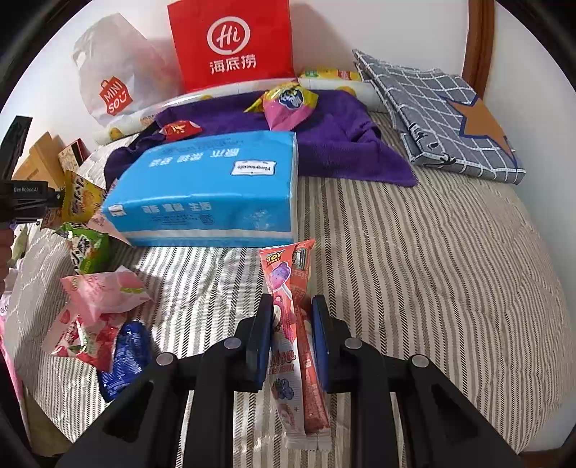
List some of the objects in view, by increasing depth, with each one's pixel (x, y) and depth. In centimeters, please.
- dark blue snack packet: [133, 353], 10.4 cm
- blue tissue pack: [234, 189], 12.4 cm
- purple cloth: [339, 139], 24.0 cm
- yellow pink candy bag: [286, 105], 24.4 cm
- gray checkered folded cloth: [441, 122], 24.6 cm
- small red packet: [177, 130], 26.9 cm

